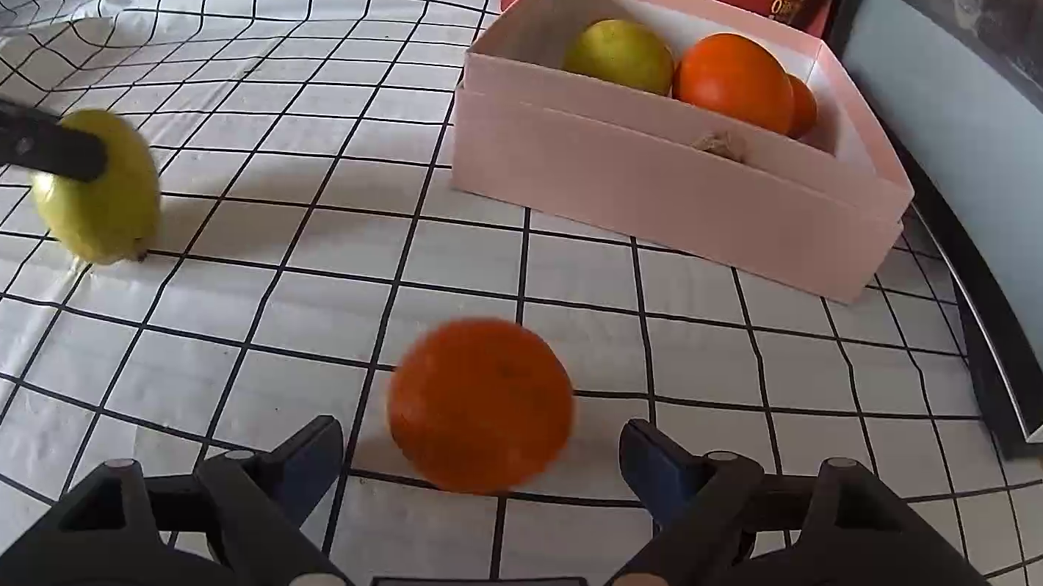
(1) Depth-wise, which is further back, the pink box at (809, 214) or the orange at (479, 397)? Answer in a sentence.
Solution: Looking at the pink box at (809, 214) and the orange at (479, 397), the one further back is the pink box.
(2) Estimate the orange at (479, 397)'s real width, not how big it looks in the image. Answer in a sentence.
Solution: The orange at (479, 397) measures 1.7 in across.
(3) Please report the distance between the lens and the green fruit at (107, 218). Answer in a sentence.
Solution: The camera's distance to the green fruit at (107, 218) comes out to 7.0 in.
